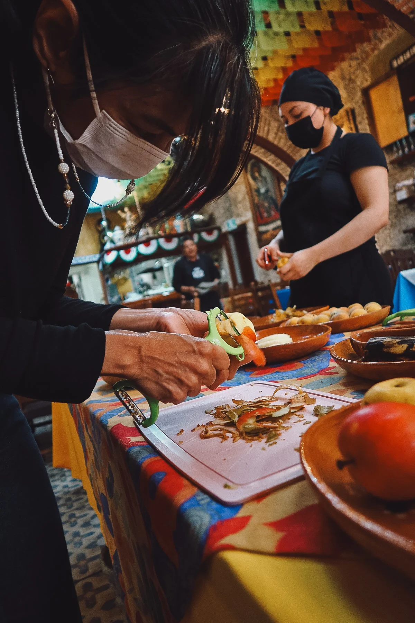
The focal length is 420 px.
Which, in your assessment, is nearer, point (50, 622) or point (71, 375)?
point (71, 375)

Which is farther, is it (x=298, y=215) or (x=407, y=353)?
(x=298, y=215)

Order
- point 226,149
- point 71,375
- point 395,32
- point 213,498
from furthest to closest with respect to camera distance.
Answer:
point 395,32 > point 226,149 > point 71,375 > point 213,498

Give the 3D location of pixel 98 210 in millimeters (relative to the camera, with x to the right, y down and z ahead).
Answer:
(-4154, -3825, 16031)

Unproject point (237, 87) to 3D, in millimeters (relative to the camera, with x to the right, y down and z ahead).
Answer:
(58, -439, 826)

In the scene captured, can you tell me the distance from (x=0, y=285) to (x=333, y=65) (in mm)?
7959

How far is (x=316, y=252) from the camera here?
1.95m

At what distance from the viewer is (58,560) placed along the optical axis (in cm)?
99

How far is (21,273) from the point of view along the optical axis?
929 mm

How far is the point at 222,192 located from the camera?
1.02m

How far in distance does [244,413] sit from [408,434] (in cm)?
44

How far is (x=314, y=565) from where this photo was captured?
39 centimetres

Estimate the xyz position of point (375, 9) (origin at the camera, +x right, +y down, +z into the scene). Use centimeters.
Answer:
(197, -355, 495)

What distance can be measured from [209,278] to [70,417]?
591cm

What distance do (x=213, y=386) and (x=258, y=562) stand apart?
0.45 m

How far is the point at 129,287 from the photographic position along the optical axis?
14.8 meters

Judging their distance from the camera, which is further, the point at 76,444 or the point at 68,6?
the point at 76,444

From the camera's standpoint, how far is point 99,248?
53.7 ft

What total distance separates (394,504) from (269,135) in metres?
8.56

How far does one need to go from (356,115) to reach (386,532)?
7.84 meters

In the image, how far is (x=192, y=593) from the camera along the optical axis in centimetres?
48

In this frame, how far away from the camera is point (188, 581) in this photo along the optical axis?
475 millimetres

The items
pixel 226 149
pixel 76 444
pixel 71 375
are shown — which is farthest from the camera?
pixel 76 444
